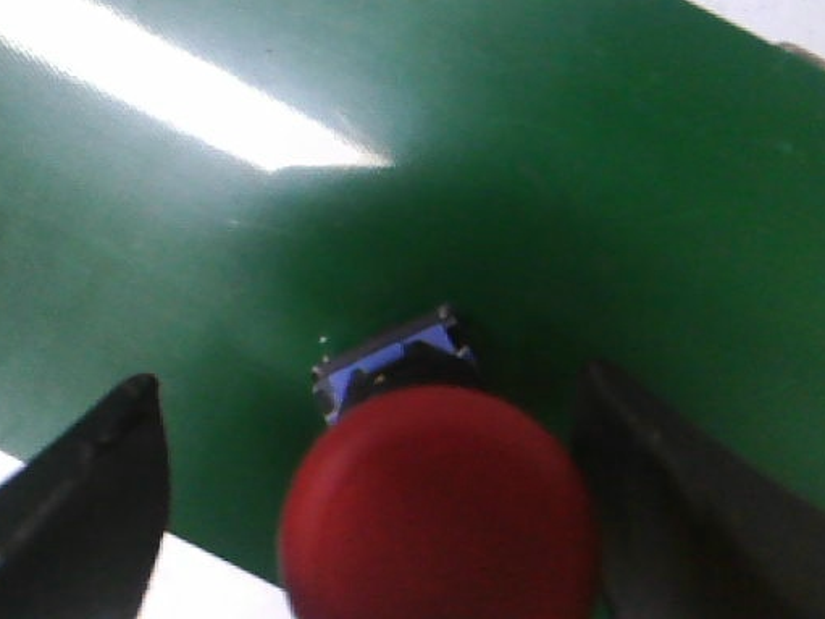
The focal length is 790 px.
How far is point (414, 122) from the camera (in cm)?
16.7
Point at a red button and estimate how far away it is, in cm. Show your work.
Location: (436, 506)
Edges: (286, 502), (588, 502)
Size in the image = 588 − 286 = 302 px
Physical size ≈ 3.5 cm
Depth = focal length × physical size ÷ size in the image = 790 × 3.5 ÷ 302 = 9.2 cm
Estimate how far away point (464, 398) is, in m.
0.097
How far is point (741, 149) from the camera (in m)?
0.167
